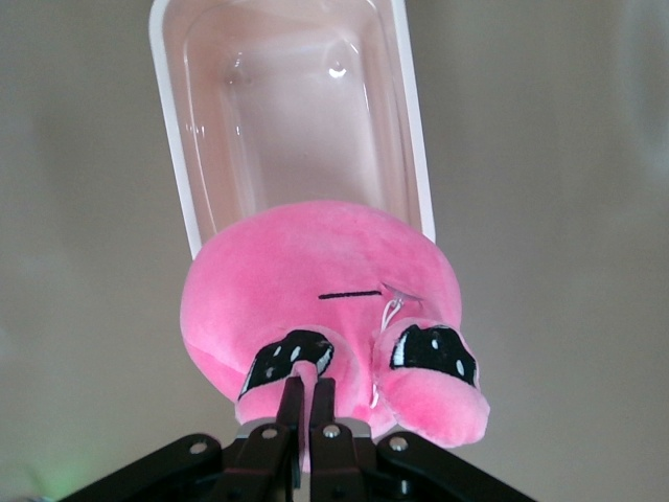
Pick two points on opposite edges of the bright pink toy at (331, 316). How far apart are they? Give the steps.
True size ~ 14.9 cm
Opposite edges: (183, 298), (458, 332)
Apparent size = sqrt((458 - 183)**2 + (332 - 298)**2) = 277 px
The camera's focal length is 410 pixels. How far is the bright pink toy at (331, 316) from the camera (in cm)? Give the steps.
Depth = focal length * true size / apparent size = 410 * 14.9 / 277 = 22.1 cm
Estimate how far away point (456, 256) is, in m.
0.537
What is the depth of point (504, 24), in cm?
50.1
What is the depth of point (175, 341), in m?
0.548
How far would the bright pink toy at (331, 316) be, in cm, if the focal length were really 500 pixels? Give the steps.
Depth = focal length * true size / apparent size = 500 * 14.9 / 277 = 26.9 cm
